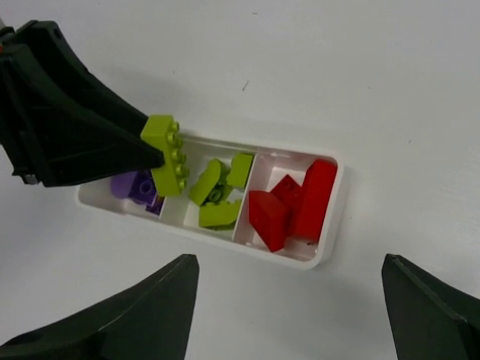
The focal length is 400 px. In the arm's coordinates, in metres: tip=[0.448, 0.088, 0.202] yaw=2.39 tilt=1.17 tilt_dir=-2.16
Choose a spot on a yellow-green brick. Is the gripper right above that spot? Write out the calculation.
Yellow-green brick: at (160, 132)
Going straight down, the gripper lands at: (381, 295)
Error right in the picture ≈ -0.144 m
Error up in the picture ≈ 0.122 m
Picture right, in the arm's axes = (cos(yaw), sin(yaw)) = (cos(2.39), sin(2.39)) = (-0.731, 0.683)
Picture up, in the arm's axes = (-sin(yaw), cos(yaw)) = (-0.683, -0.731)
Move = error right × picture right + error up × picture up = -0.144 × (-0.731, 0.683) + 0.122 × (-0.683, -0.731) = (0.022, -0.188) m
Goal = tip + move = (0.448, 0.088) + (0.022, -0.188) = (0.470, -0.100) m
Length of the move = √(0.022² + (-0.188)²) = 0.189 m
Lined up (within 0.02 m)? 0.189 ≥ 0.02, so no
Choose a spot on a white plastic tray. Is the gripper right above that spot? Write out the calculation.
White plastic tray: at (274, 163)
Going straight down, the gripper lands at: (381, 295)
Error right in the picture ≈ -0.088 m
Error up in the picture ≈ 0.123 m
Picture right, in the arm's axes = (cos(yaw), sin(yaw)) = (cos(2.39), sin(2.39)) = (-0.731, 0.683)
Picture up, in the arm's axes = (-sin(yaw), cos(yaw)) = (-0.683, -0.731)
Move = error right × picture right + error up × picture up = -0.088 × (-0.731, 0.683) + 0.123 × (-0.683, -0.731) = (-0.020, -0.150) m
Goal = tip + move = (0.448, 0.088) + (-0.020, -0.150) = (0.428, -0.062) m
Length of the move = √((-0.020)² + (-0.150)²) = 0.151 m
Lined up (within 0.02 m)? 0.151 ≥ 0.02, so no
